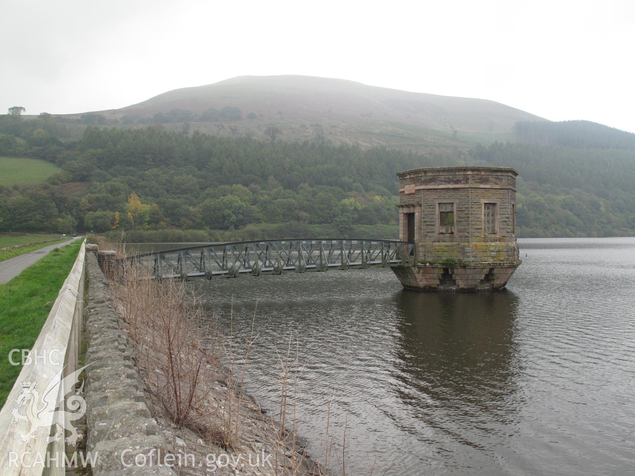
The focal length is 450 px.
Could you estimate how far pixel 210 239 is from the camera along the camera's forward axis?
2948 inches

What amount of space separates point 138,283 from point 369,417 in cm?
817

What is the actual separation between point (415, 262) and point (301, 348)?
13606 millimetres

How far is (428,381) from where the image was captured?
11148 millimetres

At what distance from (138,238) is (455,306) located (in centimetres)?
6148

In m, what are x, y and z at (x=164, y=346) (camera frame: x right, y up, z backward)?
(-2.92, -2.07, -8.57)

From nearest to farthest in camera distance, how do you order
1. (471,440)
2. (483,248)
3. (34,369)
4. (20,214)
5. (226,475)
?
1. (34,369)
2. (226,475)
3. (471,440)
4. (483,248)
5. (20,214)

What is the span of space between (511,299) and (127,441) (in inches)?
890

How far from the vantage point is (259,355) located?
1333 cm

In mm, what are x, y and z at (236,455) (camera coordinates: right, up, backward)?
(-1110, -2986, -6168)

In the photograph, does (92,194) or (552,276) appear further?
(92,194)

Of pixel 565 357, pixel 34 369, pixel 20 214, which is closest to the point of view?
pixel 34 369

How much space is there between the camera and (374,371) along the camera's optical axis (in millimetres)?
11938

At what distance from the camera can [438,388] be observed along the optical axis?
1072 centimetres

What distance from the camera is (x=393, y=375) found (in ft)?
38.2

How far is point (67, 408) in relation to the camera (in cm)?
473

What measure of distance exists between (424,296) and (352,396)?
49.9 ft

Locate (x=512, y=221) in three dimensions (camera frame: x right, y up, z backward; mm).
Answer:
(11239, 944, -25891)

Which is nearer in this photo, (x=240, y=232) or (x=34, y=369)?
(x=34, y=369)

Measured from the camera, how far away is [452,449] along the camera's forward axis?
7.95m

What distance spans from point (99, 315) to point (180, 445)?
3.50m

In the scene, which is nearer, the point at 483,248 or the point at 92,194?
the point at 483,248

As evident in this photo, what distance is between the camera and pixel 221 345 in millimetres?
11266
